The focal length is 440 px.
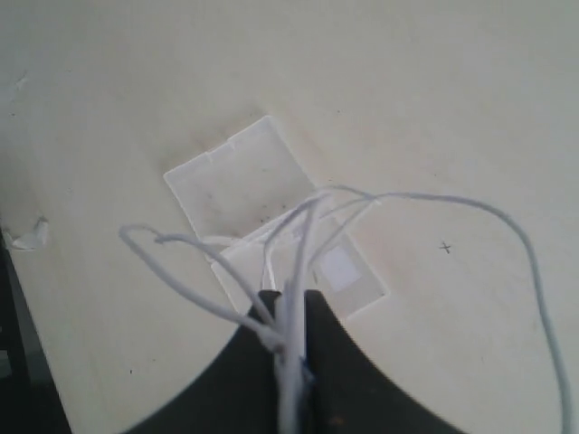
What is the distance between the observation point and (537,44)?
0.414 metres

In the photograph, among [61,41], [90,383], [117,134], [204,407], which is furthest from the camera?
[61,41]

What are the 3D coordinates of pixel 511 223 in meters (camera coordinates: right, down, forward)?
(0.175, 0.019, 0.353)

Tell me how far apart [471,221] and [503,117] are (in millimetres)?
101

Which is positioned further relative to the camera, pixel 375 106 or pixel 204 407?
pixel 375 106

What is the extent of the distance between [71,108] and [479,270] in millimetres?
411

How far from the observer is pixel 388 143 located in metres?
0.395

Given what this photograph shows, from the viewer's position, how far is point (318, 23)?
0.456 metres

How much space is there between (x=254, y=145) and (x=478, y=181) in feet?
0.641

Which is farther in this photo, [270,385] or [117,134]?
[117,134]

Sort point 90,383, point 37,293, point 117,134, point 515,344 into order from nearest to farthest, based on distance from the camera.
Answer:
point 515,344 → point 90,383 → point 37,293 → point 117,134

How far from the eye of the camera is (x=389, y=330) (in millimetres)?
336

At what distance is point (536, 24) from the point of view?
1.385 ft

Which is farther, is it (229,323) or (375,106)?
(375,106)

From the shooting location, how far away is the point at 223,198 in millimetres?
395

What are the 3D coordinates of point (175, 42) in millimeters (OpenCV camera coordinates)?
(-118, -166, 471)

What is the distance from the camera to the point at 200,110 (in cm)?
43.4

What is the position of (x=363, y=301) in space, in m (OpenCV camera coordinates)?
(0.058, 0.079, 0.346)

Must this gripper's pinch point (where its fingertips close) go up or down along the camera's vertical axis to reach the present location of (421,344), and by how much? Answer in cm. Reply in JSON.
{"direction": "down", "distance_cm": 7.5}

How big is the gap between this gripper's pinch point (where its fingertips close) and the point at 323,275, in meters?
0.241

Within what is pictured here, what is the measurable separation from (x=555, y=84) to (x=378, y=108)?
0.154m

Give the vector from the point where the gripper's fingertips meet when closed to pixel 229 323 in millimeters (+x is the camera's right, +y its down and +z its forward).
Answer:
(-46, 66, 234)

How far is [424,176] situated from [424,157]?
18 mm

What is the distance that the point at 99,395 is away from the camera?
0.347 meters

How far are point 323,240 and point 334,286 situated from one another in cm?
3.8

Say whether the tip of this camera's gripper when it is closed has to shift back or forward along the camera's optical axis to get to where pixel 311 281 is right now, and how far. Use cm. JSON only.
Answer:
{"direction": "forward", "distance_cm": 23.8}

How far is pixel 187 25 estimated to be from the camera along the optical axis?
1.568 feet
